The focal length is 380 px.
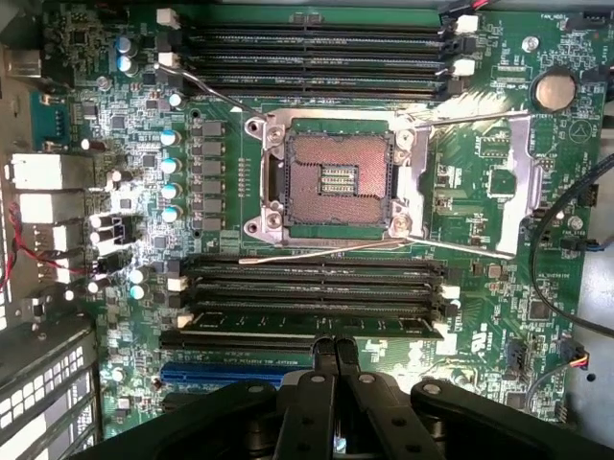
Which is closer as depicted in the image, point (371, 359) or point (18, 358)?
point (18, 358)

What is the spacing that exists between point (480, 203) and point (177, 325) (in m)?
0.19

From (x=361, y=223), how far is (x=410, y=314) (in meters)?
0.06

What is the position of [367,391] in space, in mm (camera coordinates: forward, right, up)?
(100, 16, -42)

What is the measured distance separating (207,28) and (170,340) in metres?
0.17

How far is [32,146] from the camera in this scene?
0.644 ft

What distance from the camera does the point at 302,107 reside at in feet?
0.67

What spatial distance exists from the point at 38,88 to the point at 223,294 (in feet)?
0.49

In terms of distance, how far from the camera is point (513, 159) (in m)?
0.15

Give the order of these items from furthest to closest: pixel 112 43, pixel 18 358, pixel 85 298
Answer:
pixel 85 298
pixel 112 43
pixel 18 358

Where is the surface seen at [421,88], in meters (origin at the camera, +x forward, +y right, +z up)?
(0.199, 0.061, 0.077)

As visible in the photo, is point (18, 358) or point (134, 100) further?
point (134, 100)

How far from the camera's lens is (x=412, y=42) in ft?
0.64

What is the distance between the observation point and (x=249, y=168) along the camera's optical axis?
210 mm

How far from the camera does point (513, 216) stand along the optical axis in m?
0.15

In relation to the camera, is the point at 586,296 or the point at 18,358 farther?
the point at 586,296

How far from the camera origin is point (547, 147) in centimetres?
20.4

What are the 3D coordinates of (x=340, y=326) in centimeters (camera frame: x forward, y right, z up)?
(20.7, 1.8, -5.1)

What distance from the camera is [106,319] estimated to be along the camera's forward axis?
0.740 feet

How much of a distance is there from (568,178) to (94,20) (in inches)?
10.71

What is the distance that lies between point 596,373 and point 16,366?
1.062 ft

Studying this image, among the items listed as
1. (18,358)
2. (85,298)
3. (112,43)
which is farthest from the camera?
(85,298)

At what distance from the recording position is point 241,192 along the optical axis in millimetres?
212
